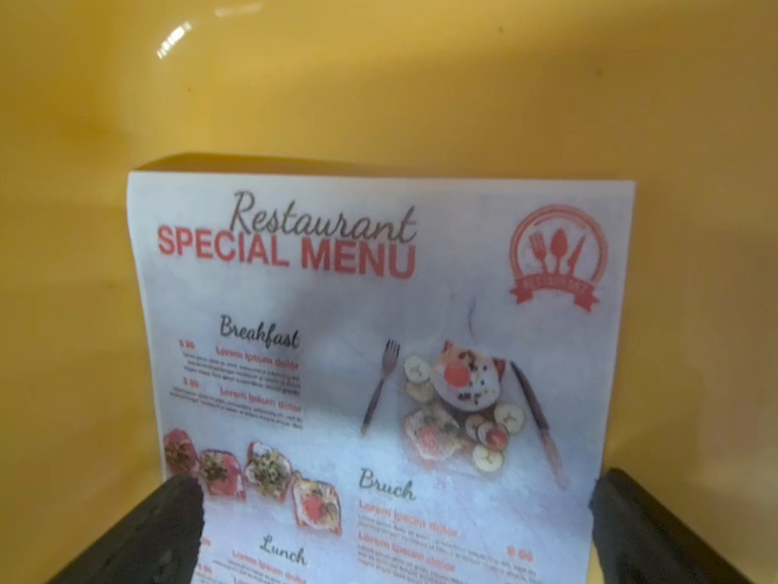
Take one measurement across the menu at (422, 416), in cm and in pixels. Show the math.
Real span ≈ 13.5 cm
Edge pixels: (156, 410), (605, 421)
Span in the image = √((605 − 156)² + (421 − 410)²) = 449 px
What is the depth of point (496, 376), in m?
0.103
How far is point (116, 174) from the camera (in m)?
0.122
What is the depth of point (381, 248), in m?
0.103
